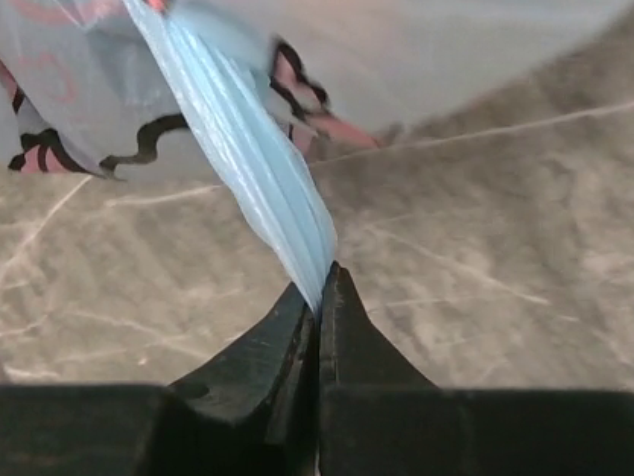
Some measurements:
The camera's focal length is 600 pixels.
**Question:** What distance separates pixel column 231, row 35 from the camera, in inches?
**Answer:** Pixel column 231, row 35 sits about 5 inches away.

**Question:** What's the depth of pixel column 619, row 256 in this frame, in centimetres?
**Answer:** Pixel column 619, row 256 sits about 27 centimetres away.

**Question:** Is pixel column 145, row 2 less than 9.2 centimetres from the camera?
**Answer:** No

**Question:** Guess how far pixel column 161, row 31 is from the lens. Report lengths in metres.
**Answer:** It's roughly 0.13 metres from the lens.

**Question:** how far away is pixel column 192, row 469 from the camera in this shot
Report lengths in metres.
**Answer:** Roughly 0.04 metres.

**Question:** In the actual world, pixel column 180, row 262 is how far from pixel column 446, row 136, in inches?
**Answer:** That's roughly 6 inches.

